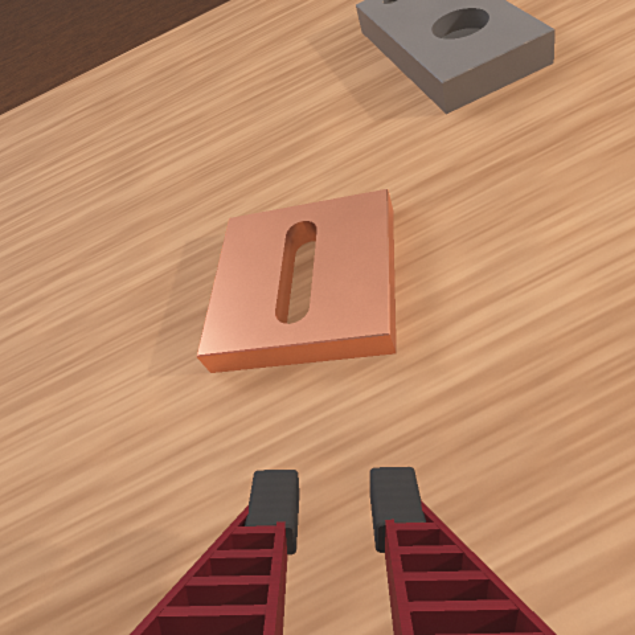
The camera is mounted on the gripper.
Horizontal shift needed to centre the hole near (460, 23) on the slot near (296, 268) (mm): 163 mm
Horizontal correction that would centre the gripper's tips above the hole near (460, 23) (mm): 244 mm
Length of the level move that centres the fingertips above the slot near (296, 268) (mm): 98 mm
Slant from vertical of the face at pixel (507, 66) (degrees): 0 deg
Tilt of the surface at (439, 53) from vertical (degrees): 90 deg
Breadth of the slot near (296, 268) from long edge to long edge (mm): 13 mm
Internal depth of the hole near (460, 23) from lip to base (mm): 10 mm
